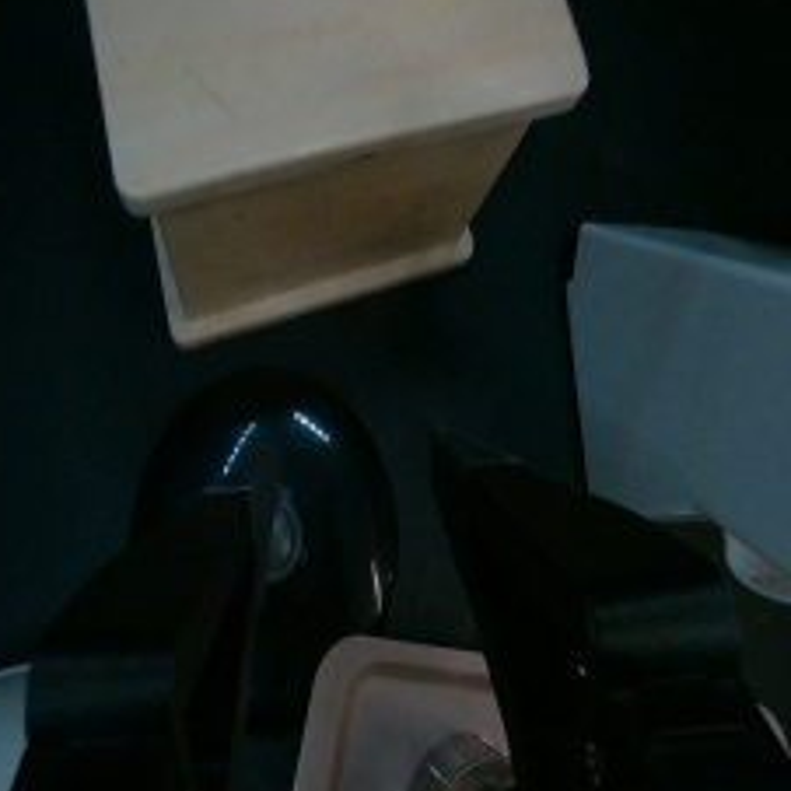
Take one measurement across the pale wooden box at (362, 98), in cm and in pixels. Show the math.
True span: about 14.4 cm
Edge pixels: (111, 139), (581, 63)
Span in the image = sqrt((581 - 111)^2 + (139 - 63)^2) = 476 px
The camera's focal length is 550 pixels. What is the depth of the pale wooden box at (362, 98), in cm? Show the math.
Depth = focal length * true span / span in the image = 550 * 14.4 / 476 = 16.6 cm
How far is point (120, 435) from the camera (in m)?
0.242
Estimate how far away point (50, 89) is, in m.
0.268
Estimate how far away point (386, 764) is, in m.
0.224
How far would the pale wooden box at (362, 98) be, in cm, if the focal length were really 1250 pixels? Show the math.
Depth = focal length * true span / span in the image = 1250 * 14.4 / 476 = 37.8 cm
